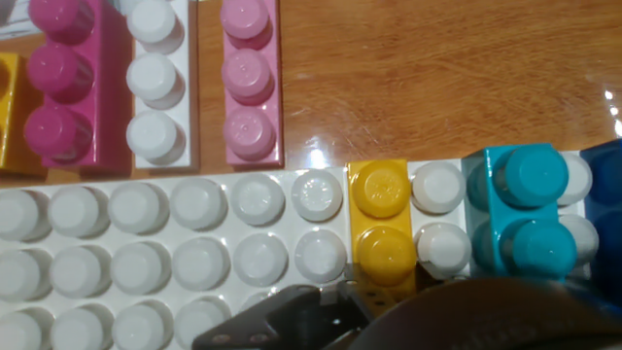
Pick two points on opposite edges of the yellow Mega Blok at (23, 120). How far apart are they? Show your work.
Real size ≈ 6.4 cm
Opposite edges: (23, 57), (23, 173)
Size in the image = 173 - 57 = 116 px
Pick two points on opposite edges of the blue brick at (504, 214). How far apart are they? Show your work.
Real size ≈ 4.3 cm
Opposite edges: (467, 217), (557, 210)
Size in the image = √((557 - 467)² + (217 - 210)²) = 90 px
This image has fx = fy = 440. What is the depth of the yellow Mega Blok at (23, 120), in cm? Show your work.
Depth = focal length × real size / size in the image = 440 × 6.4 / 116 = 24.3 cm
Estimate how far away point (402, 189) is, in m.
0.209
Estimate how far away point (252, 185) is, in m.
0.230
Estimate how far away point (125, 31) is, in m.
0.265
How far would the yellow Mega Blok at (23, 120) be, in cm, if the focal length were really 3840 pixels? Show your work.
Depth = focal length × real size / size in the image = 3840 × 6.4 / 116 = 211.9 cm
